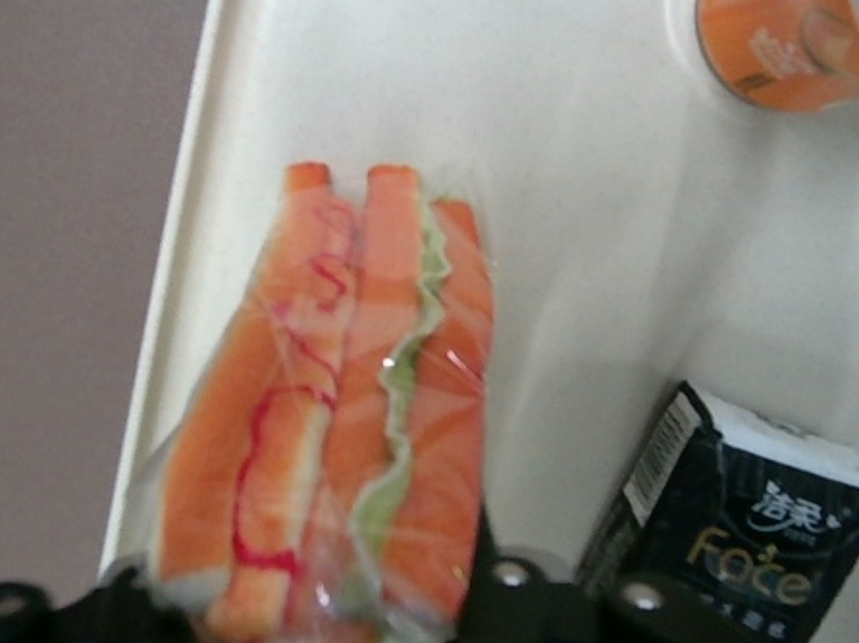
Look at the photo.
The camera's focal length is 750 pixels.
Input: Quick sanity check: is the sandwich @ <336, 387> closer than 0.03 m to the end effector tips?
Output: No.
